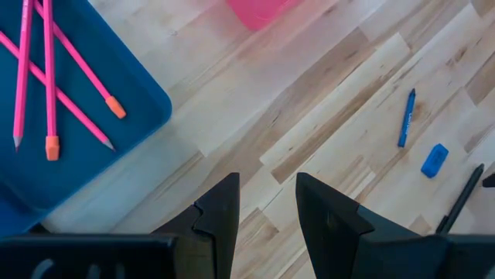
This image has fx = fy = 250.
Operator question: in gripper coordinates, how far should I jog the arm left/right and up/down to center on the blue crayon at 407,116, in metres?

right: 0.221, then down: 0.034

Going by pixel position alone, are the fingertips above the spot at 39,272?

yes

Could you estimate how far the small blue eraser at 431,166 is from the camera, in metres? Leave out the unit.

0.372

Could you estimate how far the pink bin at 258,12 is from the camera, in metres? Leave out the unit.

0.319

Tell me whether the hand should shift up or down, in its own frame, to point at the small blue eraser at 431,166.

down

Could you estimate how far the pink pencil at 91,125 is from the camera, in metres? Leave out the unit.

0.265

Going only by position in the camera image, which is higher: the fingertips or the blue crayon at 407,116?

the blue crayon at 407,116

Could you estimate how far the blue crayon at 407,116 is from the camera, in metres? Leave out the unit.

0.363

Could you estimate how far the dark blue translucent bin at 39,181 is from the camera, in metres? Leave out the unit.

0.257

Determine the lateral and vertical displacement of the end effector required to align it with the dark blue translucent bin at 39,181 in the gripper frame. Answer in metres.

left: 0.229, then down: 0.071

